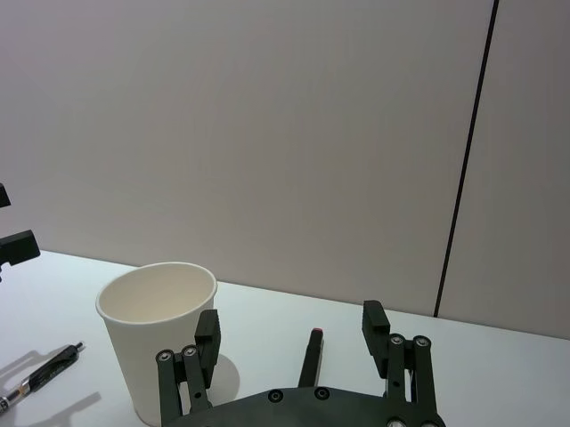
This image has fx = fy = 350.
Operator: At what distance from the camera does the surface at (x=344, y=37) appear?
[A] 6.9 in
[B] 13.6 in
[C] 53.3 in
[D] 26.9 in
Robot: [B]
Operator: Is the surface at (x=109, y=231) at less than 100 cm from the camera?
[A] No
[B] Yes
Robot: [B]
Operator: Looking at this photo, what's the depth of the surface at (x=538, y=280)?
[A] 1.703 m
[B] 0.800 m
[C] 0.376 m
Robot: [C]
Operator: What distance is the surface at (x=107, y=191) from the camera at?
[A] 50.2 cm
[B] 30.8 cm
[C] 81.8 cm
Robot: [A]
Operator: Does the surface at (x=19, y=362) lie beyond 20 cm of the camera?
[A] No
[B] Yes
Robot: [B]
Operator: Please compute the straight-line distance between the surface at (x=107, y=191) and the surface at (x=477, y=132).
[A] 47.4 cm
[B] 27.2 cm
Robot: [A]
